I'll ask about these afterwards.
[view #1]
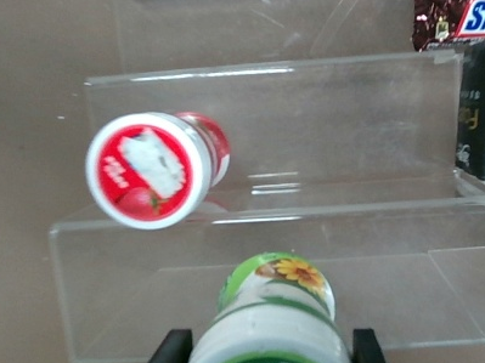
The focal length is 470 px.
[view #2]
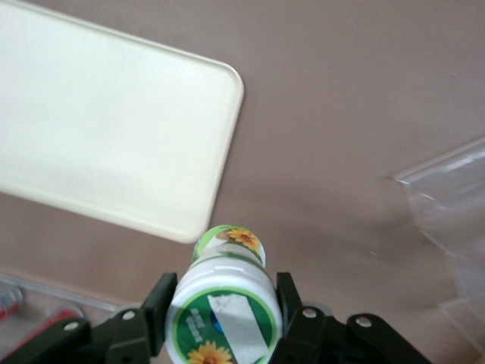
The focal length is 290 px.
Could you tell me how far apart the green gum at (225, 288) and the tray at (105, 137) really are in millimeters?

375

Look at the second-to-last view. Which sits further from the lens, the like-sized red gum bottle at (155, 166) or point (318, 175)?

point (318, 175)

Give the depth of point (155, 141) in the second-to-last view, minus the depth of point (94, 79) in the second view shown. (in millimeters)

-187

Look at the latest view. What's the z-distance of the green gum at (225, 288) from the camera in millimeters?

127

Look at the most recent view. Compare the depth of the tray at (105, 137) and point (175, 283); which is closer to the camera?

point (175, 283)

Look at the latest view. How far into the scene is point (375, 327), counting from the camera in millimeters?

95

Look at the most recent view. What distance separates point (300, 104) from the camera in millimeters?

407

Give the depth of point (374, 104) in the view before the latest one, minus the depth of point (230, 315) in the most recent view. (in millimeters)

234

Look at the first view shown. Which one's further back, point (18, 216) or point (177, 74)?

point (18, 216)

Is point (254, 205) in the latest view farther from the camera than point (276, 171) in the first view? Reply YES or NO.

YES

